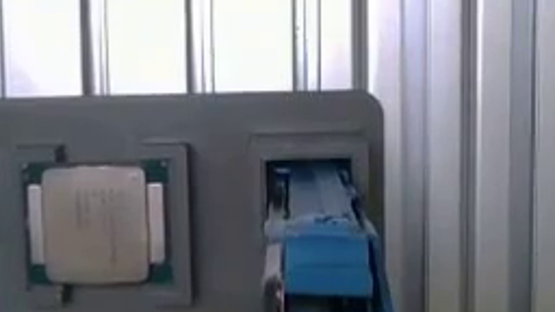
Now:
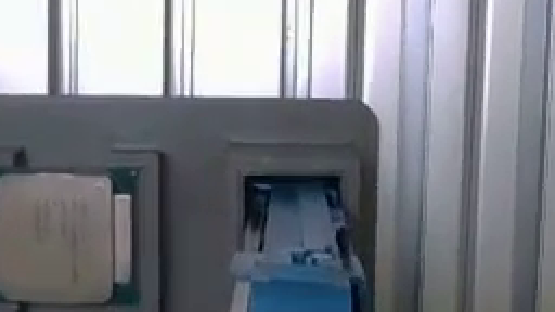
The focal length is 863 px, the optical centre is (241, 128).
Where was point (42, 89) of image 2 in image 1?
[77, 92]
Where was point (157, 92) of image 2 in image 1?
[181, 90]
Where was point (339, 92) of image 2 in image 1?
[346, 85]
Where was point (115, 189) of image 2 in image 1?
[148, 178]
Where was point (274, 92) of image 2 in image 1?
[287, 87]
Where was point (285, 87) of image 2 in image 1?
[297, 83]
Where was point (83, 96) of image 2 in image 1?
[114, 96]
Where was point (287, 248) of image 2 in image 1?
[310, 214]
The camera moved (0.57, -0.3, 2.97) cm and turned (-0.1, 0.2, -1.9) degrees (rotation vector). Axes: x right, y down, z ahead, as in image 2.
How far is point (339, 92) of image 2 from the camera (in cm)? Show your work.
Match in image 1: (346, 85)
Lens distortion: small
Without the rotation = (346, 85) rotated by (0.1, -0.2, 1.9) degrees = (344, 87)
Disparity in x = 344 - 339 = 5 px, too small to triangulate
Depth: about 28.6 cm
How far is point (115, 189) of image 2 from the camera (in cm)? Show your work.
Match in image 1: (148, 178)
Lens distortion: small
Without the rotation = (148, 178) rotated by (0.1, -0.2, 1.9) degrees = (143, 173)
Disparity in x = 143 - 115 = 28 px
Pixels from centre = 143 - 241 = -98 px
Depth = (focal length * move right - pixels from centre * move ahead) / disparity = (863 * 0.57 - (-98) * 2.97) / 28 = (491.91 - (-291.06)) / 28 = 782.97 / 28 = 28.0 cm
